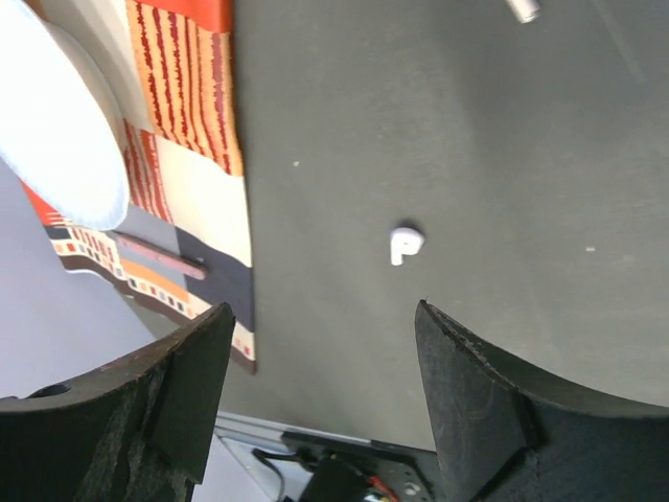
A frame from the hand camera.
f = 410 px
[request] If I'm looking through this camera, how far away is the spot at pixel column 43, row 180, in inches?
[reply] around 14.9 inches
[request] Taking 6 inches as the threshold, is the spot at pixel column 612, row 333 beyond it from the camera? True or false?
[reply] true
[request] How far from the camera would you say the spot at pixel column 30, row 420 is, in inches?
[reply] around 1.9 inches
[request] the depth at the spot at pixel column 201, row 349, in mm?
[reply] around 109 millimeters
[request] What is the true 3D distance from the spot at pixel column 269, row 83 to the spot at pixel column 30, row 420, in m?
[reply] around 0.220 meters
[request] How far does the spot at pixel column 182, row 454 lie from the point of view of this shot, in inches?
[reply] around 3.8 inches
